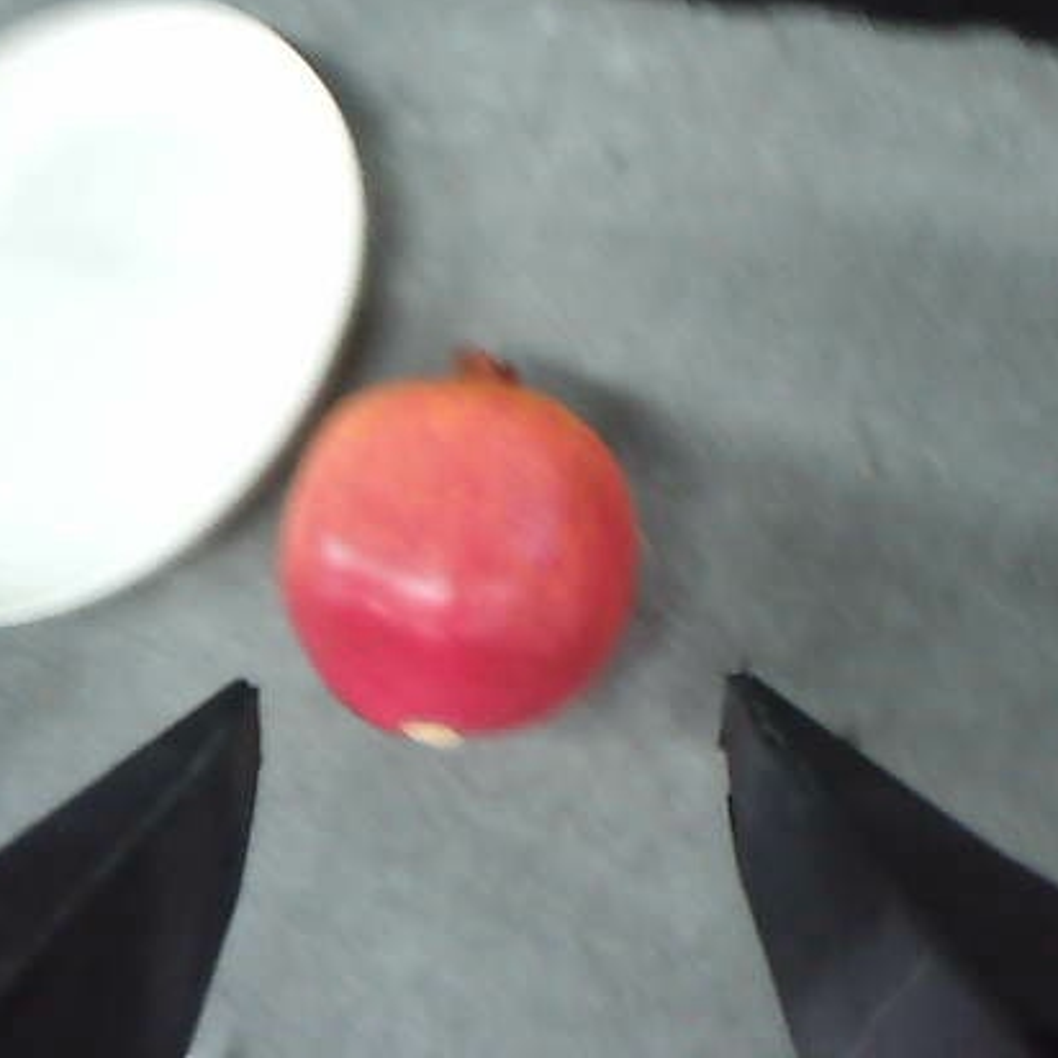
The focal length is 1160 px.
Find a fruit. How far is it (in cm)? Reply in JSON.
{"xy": [455, 558], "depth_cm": 22.0}
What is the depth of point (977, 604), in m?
0.25
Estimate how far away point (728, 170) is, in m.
0.31
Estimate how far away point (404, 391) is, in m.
0.24
